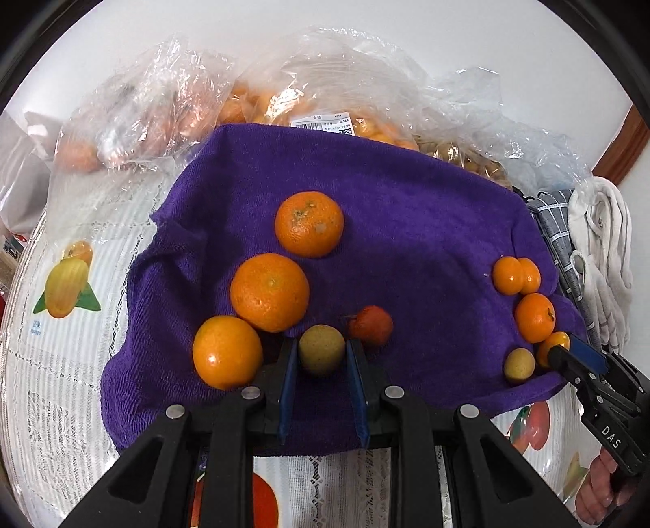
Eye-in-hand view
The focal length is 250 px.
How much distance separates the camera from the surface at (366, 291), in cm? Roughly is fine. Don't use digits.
fifteen centimetres
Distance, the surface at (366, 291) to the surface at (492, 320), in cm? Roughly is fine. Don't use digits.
eleven centimetres
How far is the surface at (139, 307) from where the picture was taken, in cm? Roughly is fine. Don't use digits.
nine centimetres
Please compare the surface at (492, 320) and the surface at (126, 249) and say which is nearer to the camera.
the surface at (126, 249)
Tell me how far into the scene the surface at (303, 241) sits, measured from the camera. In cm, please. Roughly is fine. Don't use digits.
fourteen centimetres
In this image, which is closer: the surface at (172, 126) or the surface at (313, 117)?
the surface at (172, 126)
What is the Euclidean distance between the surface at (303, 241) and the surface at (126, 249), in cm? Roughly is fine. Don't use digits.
thirteen centimetres
